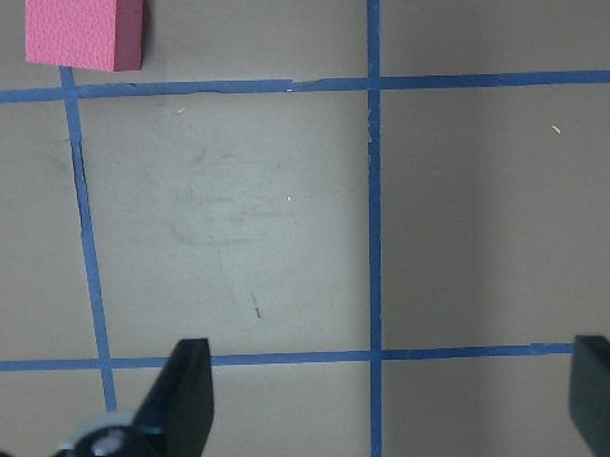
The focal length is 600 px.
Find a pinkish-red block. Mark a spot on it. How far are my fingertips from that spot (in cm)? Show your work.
Where the fingertips would meet: at (390, 345), depth ≈ 15.9 cm
Pinkish-red block: at (85, 22), depth ≈ 40.3 cm
Ahead = object depth - fingertip depth = 40.3 - 15.9 = 24.4 cm
Right of the fingertips ≈ -18.8 cm
Down from the fingertips ≈ -15.9 cm
Straight-line distance = √(ahead² + right² + down²) = √(24.4² + (-18.8)² + (-15.9)²) = 34.7 cm
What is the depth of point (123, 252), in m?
0.511
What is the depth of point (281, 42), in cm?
46.9
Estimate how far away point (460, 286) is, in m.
0.524
